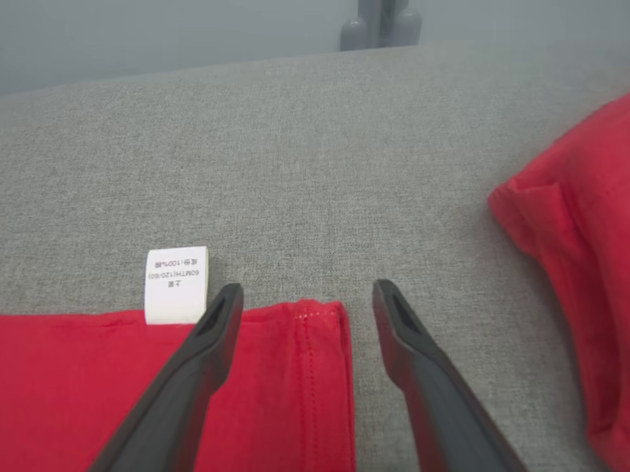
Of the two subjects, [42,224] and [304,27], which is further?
[304,27]

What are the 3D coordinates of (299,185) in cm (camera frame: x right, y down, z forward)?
(-0.8, -2.7, 17.7)

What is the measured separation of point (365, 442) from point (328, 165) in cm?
13.4

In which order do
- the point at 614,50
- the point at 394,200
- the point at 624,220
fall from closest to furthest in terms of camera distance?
the point at 624,220 → the point at 394,200 → the point at 614,50

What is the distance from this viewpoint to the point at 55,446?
0.112m

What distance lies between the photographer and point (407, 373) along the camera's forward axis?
0.077 metres

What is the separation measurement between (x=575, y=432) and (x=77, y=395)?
0.635ft

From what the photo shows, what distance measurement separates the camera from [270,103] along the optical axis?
0.716 feet

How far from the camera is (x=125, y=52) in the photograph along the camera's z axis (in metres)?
0.511

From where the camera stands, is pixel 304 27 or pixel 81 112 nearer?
pixel 81 112

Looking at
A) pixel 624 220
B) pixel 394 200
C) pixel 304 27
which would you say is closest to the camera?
pixel 624 220

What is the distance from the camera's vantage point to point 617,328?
3.84 inches

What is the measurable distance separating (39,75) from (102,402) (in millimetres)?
659

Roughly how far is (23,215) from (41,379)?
0.105 metres

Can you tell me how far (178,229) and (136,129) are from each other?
88mm

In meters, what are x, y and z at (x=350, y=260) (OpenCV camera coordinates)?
(0.016, 0.011, 0.150)

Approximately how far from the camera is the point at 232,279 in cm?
15.1

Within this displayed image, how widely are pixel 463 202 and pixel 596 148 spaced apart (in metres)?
0.062

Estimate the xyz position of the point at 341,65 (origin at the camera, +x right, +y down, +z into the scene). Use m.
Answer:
(0.018, -0.118, 0.234)

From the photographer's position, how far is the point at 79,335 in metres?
0.135

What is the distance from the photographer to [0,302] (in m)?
0.151

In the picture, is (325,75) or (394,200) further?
(325,75)

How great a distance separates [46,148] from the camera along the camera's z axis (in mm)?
207
